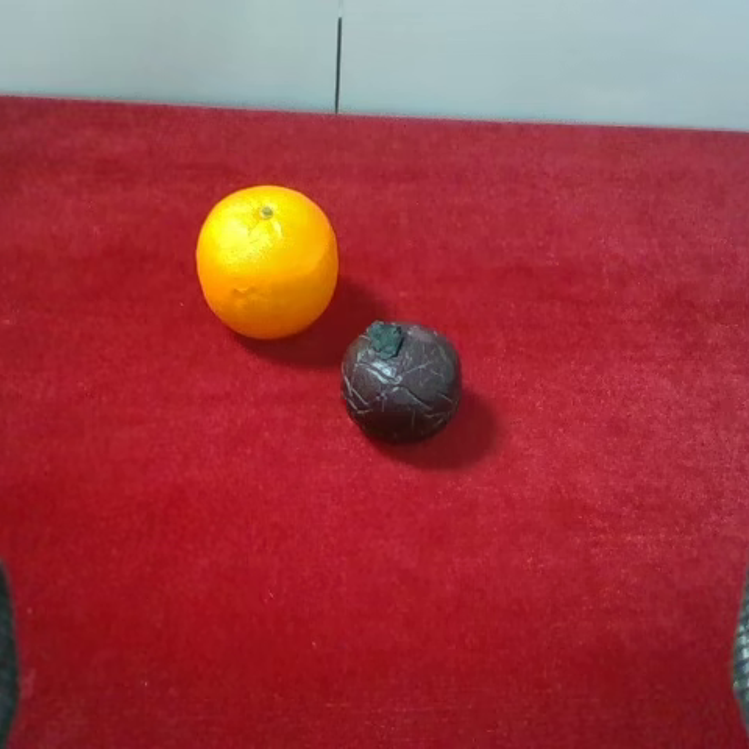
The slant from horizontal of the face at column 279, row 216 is 8°.
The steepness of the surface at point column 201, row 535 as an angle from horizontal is 0°.
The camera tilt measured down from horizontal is 49°.
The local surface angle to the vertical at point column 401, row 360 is 76°.
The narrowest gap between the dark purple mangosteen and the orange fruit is 3.9 cm.
